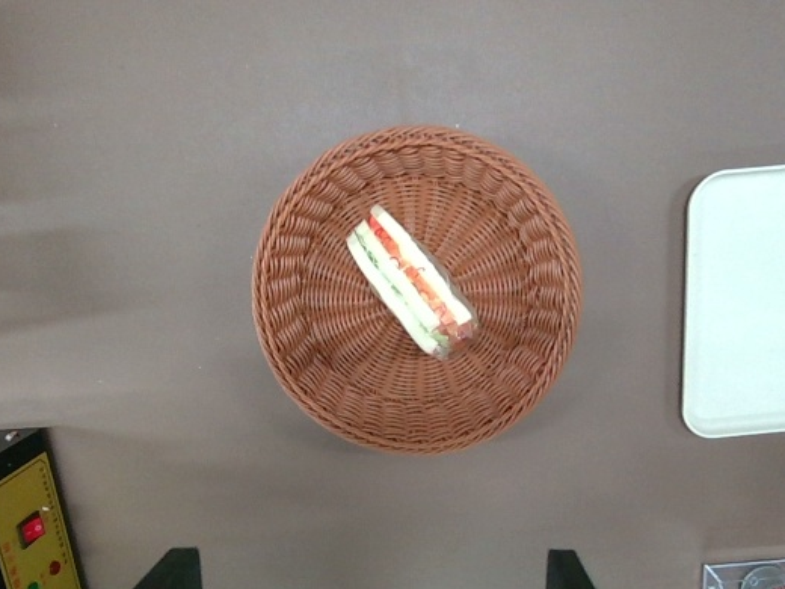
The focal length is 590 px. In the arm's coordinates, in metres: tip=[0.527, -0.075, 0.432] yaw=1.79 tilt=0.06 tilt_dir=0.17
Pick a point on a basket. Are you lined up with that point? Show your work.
Basket: at (335, 333)
Where the gripper would land: (408, 323)
Offset right in the image ≈ -0.072 m
Offset up in the image ≈ -0.006 m
Image right, in the arm's axes = (cos(yaw), sin(yaw)) = (cos(1.79), sin(1.79)) = (-0.217, 0.976)
Image up, in the arm's axes = (-sin(yaw), cos(yaw)) = (-0.976, -0.217)
Move = offset right * image right + offset up * image up = -0.072 * (-0.217, 0.976) + (-0.006) * (-0.976, -0.217) = (0.021, -0.069) m
New position = tip + move = (0.527, -0.075) + (0.021, -0.069) = (0.548, -0.144) m
Distance to move = sqrt(0.021^2 + (-0.069)^2) = 0.072 m
Lined up (within 0.02 m)? 0.072 >= 0.02, so no
